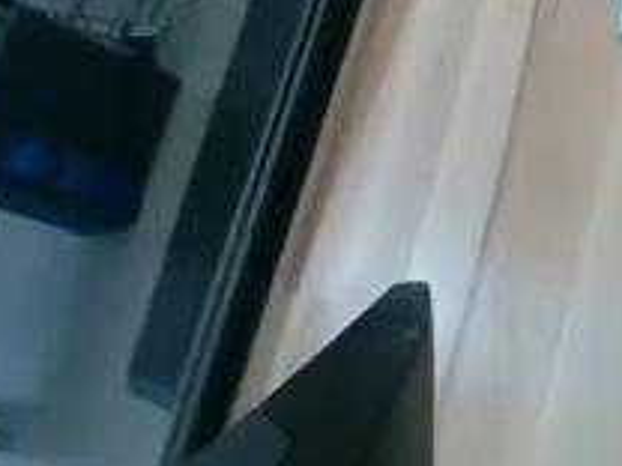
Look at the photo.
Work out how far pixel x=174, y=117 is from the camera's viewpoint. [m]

approximately 2.70 meters

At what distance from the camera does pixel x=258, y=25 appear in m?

approximately 2.48 meters

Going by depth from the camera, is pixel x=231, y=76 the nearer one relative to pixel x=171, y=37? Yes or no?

yes

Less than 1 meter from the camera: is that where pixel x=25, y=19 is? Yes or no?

no

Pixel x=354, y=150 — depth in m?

approximately 0.45 meters

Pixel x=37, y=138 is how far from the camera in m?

approximately 2.51 meters

